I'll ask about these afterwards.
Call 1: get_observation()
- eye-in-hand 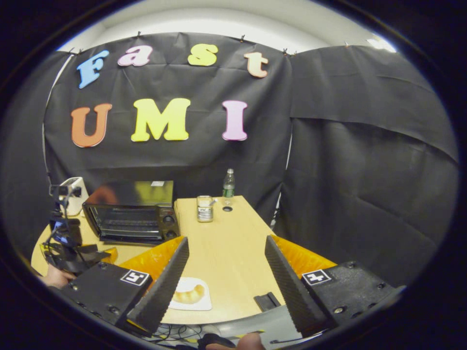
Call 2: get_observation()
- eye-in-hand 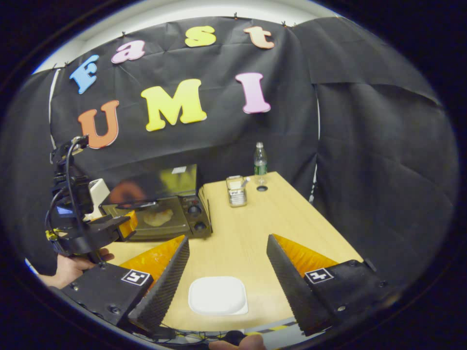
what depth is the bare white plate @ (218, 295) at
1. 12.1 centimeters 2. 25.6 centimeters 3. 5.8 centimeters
2.
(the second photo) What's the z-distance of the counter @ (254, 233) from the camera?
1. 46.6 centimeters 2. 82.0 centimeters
1.
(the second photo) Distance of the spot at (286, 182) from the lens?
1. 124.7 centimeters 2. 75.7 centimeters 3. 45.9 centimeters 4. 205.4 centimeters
2.
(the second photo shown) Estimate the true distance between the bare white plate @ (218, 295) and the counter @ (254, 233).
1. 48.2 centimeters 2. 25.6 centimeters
2.
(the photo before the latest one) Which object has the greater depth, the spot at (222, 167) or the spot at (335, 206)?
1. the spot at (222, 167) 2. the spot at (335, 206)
1.
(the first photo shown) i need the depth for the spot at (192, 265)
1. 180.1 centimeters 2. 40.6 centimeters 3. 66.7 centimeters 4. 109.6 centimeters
2.
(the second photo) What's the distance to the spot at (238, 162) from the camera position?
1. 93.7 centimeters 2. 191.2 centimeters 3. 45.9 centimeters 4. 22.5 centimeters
1.
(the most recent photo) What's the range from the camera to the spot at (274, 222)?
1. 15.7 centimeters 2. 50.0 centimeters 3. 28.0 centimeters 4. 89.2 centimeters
2.
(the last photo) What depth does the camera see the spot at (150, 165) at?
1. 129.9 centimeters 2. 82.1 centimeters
2.
